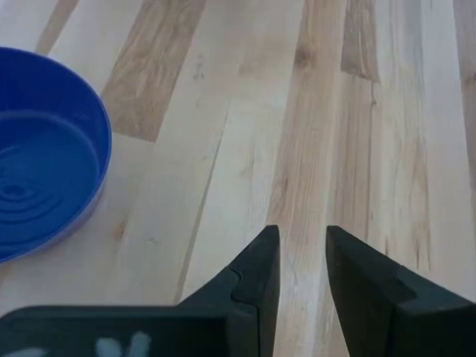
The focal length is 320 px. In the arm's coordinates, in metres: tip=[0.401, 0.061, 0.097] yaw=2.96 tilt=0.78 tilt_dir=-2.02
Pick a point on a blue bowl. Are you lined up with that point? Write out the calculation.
Blue bowl: pixel (34, 137)
Spot straight below the gripper: (245, 269)
Error right in the picture ~ -0.138 m
Error up in the picture ~ 0.075 m
Picture right, in the arm's axes = (cos(yaw), sin(yaw)) = (cos(2.96), sin(2.96)) = (-0.984, 0.181)
Picture up, in the arm's axes = (-sin(yaw), cos(yaw)) = (-0.181, -0.984)
Move = error right * picture right + error up * picture up = -0.138 * (-0.984, 0.181) + 0.075 * (-0.181, -0.984) = (0.122, -0.099) m
Goal = tip + move = (0.401, 0.061) + (0.122, -0.099) = (0.523, -0.038) m
Distance to move = sqrt(0.122**2 + (-0.099)**2) = 0.157 m
Lined up (within 0.02 m)? 0.157 >= 0.02, so no
